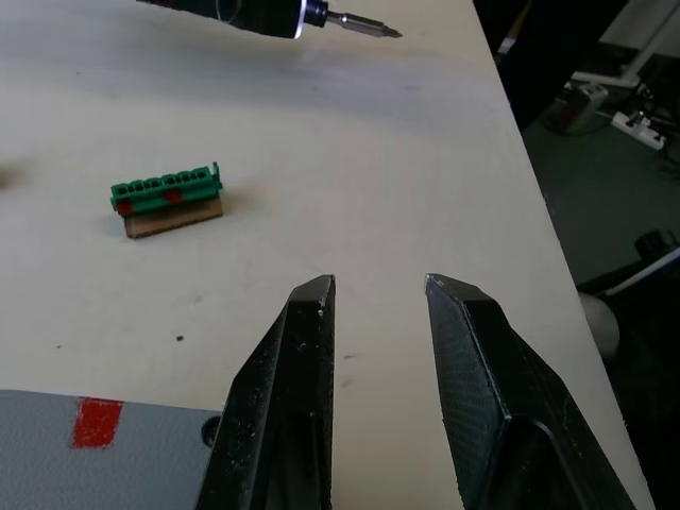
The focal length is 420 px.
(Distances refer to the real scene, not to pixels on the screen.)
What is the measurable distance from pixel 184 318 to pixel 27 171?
0.113 m

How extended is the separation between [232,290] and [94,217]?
0.075 meters

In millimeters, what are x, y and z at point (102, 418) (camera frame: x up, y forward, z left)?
(-42, 105, 61)

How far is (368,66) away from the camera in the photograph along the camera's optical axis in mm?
308

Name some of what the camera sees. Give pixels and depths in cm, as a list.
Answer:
- box [96, 447]: 10.2 cm

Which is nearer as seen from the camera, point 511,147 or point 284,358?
point 284,358

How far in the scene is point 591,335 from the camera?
0.205m

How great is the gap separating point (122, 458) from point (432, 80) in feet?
1.005

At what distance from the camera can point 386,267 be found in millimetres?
205

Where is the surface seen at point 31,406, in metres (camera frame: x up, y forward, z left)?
(-0.038, 0.103, 0.078)

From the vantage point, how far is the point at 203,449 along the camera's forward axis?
10.5cm

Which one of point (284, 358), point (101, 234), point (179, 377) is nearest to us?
point (284, 358)

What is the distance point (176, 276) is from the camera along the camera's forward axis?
18.2 cm

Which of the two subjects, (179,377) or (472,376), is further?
(179,377)

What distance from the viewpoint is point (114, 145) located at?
219mm

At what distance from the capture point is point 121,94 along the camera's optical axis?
24.2 centimetres

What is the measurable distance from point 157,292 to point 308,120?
14.1 centimetres

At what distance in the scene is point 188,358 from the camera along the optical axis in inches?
6.41
